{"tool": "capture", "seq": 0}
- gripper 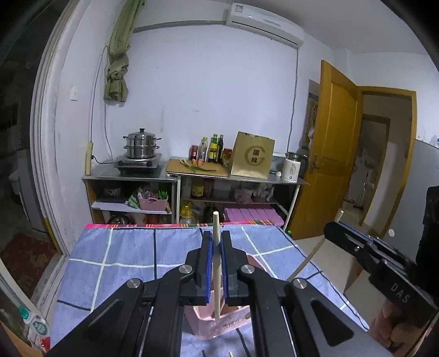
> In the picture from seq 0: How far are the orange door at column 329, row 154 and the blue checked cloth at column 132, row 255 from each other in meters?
1.8m.
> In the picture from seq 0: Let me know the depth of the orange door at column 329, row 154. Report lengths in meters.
1.4m.
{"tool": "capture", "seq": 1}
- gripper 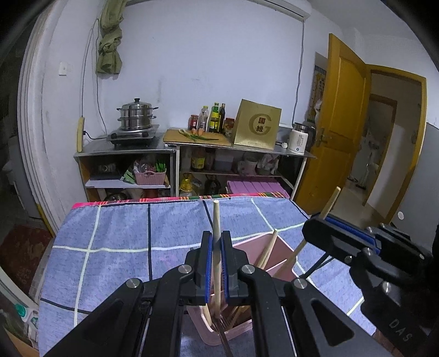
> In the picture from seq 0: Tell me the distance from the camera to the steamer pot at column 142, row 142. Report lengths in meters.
1.1m.
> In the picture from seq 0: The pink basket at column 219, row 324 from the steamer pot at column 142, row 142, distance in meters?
1.2m.
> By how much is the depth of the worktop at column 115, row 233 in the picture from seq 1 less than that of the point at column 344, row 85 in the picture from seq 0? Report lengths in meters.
0.7m.
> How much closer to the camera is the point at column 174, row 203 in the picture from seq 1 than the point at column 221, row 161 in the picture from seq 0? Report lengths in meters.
1.1m.
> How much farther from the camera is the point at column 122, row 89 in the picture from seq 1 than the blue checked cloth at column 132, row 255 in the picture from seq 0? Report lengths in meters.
0.6m.
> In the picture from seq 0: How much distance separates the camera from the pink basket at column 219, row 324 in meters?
0.2m.
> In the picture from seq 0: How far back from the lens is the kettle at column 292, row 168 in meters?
1.3m.
